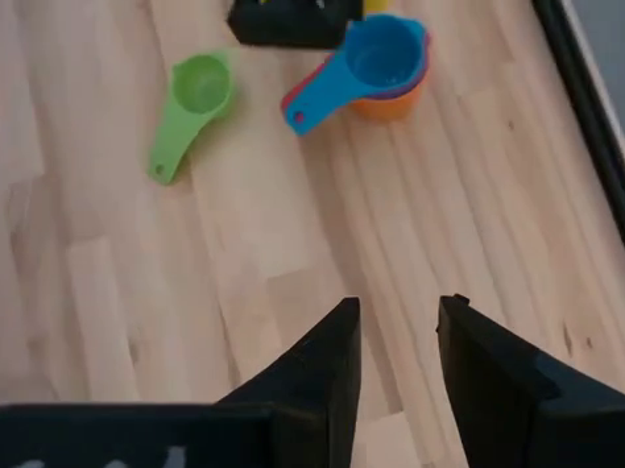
Query: Robot, how far forward along the gripper's axis is the light blue cup located at x=383, y=59 from your fingertips (centimeters)?
Result: 31.8 centimetres.
